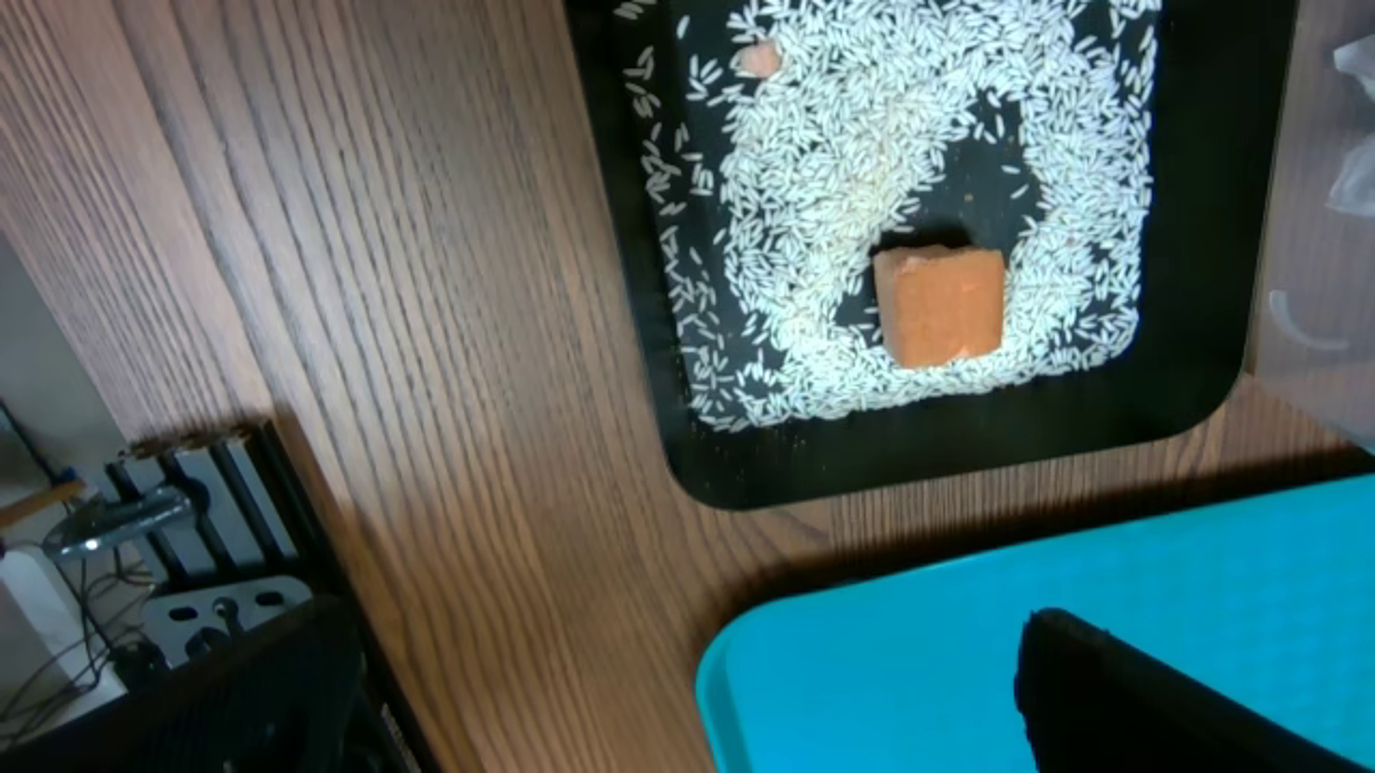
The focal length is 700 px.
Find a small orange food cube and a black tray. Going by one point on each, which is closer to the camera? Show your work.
Small orange food cube: pixel (937, 282), depth ≈ 22.1 cm
Black tray: pixel (1124, 404), depth ≈ 26.2 cm
Compare the depths: 22.1 < 26.2
Closer: small orange food cube
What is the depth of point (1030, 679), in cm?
9.3
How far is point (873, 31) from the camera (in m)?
0.211
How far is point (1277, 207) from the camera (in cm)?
23.8
